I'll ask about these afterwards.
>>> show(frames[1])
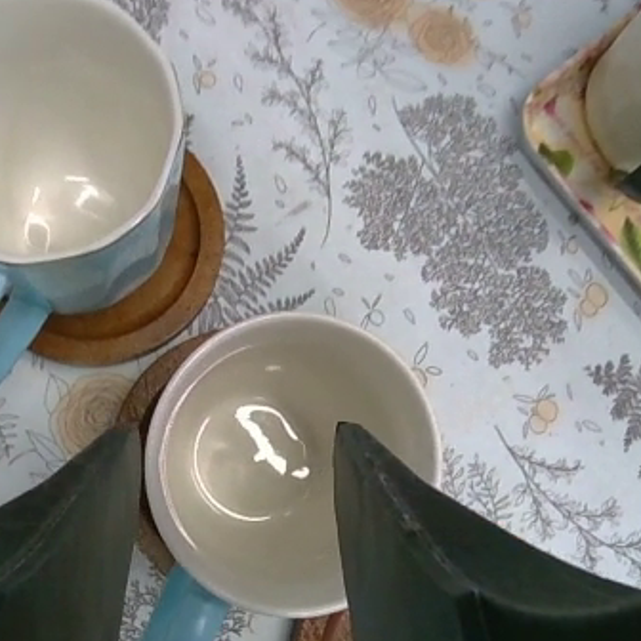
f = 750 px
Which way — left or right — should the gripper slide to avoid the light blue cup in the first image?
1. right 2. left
1.
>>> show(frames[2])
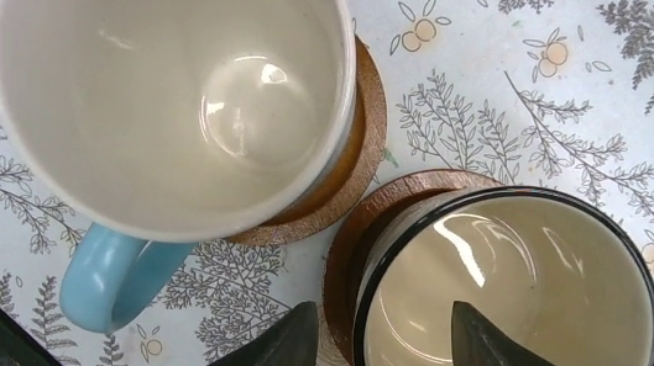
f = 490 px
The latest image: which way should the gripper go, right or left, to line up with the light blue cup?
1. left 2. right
1.
